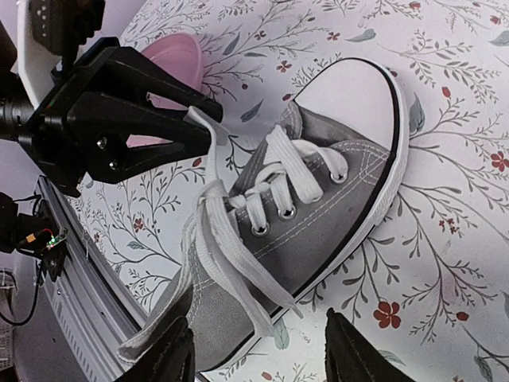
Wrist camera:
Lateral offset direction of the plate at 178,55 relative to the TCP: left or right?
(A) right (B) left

B

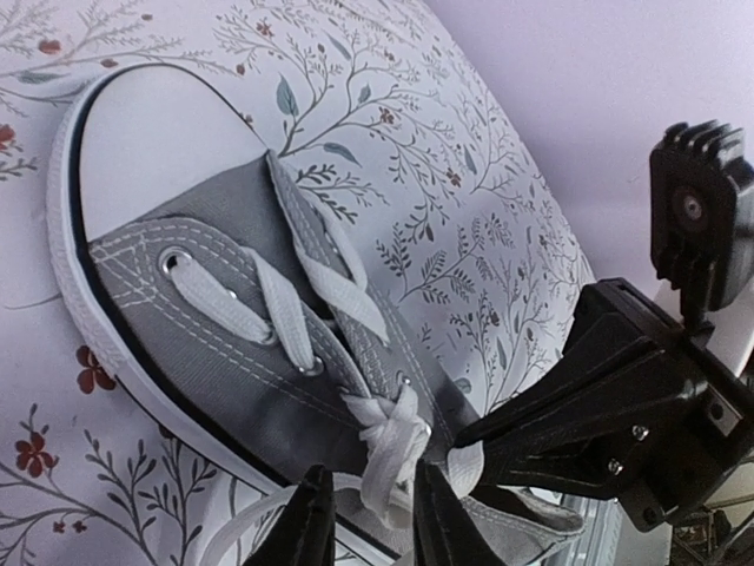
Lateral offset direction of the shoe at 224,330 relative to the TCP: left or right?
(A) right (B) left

B

